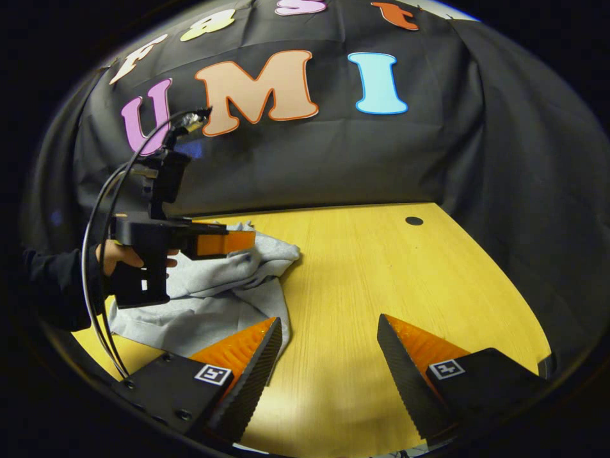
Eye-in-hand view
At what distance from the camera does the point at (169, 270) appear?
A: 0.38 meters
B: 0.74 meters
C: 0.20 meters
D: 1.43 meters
A
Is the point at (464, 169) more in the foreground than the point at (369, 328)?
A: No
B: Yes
A
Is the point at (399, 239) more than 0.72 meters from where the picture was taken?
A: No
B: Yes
A
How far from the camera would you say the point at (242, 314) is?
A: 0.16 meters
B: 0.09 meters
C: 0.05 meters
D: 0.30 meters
D
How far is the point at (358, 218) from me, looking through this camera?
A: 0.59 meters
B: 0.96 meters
A
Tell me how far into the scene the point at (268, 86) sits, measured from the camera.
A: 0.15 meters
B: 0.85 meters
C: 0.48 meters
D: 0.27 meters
C
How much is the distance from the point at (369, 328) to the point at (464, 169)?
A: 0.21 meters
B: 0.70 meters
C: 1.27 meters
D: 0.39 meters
B
